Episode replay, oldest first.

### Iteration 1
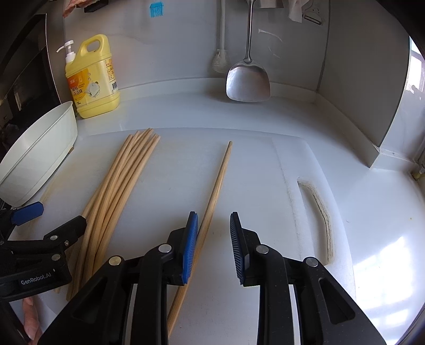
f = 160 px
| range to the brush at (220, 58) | 0.30 m. |

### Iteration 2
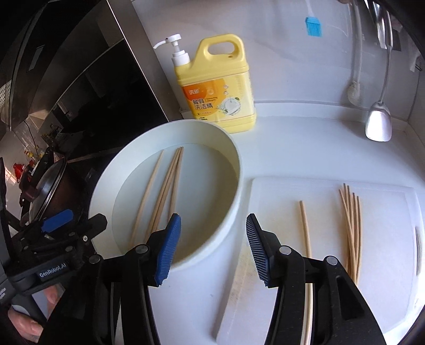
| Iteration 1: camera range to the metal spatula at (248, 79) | 0.28 m. |

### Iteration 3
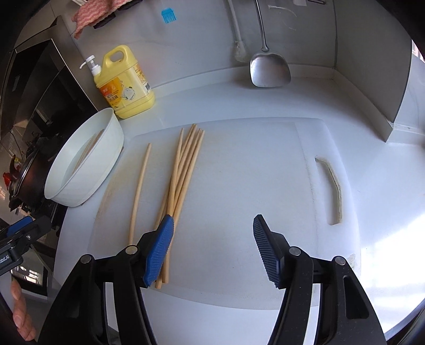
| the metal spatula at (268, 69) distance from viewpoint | 0.29 m. |

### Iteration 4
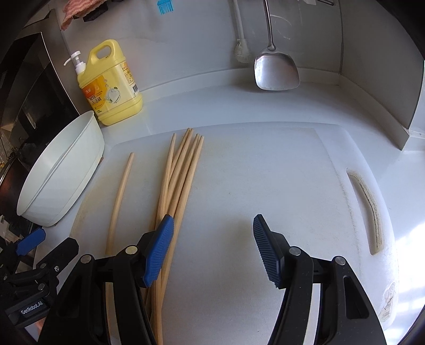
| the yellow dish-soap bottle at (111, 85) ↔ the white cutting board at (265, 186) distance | 0.38 m. |
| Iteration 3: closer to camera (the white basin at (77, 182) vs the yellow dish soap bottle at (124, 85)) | The white basin. |

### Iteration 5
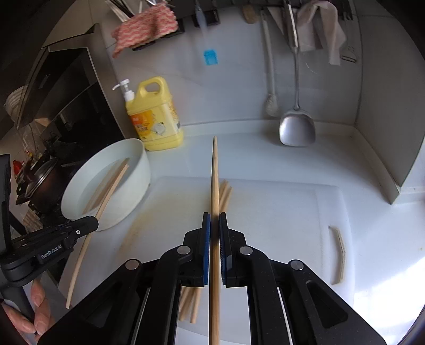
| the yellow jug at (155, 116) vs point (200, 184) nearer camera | Point (200, 184). |
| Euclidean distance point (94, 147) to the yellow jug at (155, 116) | 0.37 m. |
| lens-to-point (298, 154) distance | 0.35 m. |
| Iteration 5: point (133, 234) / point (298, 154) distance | 0.39 m. |
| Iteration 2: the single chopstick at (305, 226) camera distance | 0.20 m. |
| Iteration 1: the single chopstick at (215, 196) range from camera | 0.15 m. |
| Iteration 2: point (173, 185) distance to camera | 0.29 m. |
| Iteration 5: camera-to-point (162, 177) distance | 0.37 m. |
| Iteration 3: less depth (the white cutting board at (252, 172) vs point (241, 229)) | Point (241, 229). |
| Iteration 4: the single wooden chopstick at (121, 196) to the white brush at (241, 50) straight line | 0.37 m. |
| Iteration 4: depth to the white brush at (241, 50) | 0.27 m. |
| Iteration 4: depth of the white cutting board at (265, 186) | 0.15 m. |
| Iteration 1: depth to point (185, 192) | 0.15 m. |
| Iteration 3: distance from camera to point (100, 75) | 0.29 m. |
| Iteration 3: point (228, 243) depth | 0.16 m. |
